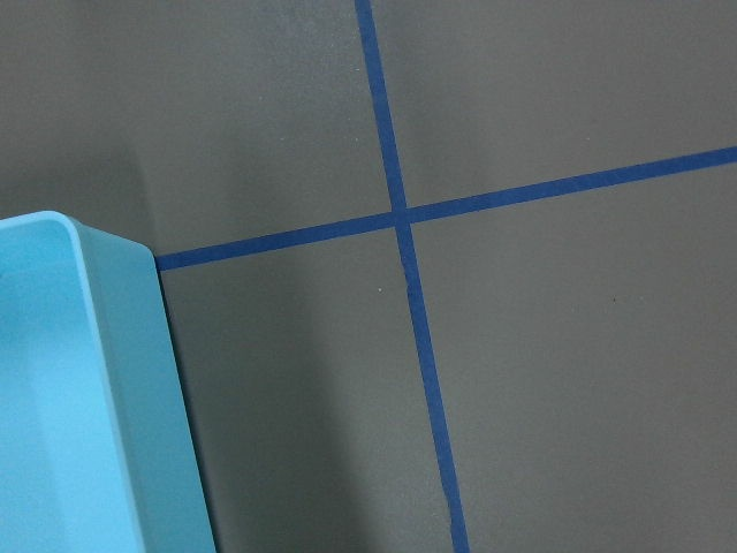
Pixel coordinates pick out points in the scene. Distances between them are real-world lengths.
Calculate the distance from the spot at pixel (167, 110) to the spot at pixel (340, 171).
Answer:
4.9 inches.
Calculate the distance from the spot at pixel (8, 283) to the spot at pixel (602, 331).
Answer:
15.7 inches.
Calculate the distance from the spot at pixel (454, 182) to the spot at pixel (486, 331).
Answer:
4.0 inches.
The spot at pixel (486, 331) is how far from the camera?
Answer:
13.9 inches.
